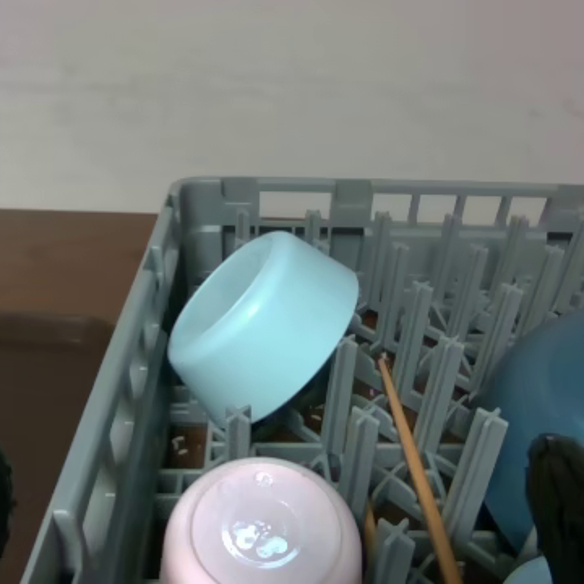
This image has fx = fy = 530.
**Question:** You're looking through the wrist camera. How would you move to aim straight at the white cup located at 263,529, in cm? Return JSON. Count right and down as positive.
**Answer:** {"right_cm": 0.2, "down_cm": 5.4}

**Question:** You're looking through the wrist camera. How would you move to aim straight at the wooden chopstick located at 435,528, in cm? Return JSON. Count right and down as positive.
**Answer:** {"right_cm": 8.4, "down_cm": 13.4}

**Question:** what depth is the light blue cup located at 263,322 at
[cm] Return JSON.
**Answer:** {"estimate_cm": 25.0}

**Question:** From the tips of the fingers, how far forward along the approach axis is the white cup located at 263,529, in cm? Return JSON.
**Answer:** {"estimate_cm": 3.6}

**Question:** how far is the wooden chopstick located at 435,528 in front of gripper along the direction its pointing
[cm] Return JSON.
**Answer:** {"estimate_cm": 10.7}

